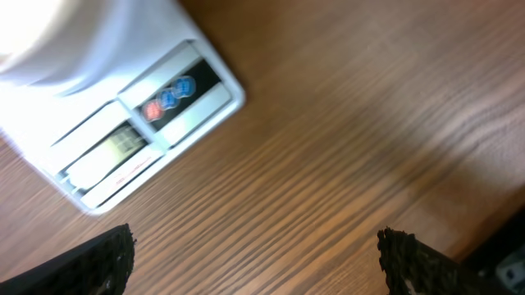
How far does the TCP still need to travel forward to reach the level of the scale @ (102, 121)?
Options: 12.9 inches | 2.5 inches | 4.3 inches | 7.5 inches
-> 4.3 inches
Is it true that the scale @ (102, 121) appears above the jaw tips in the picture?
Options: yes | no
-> yes
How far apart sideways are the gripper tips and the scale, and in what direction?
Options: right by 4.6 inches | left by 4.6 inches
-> left by 4.6 inches
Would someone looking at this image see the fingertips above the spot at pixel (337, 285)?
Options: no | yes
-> yes
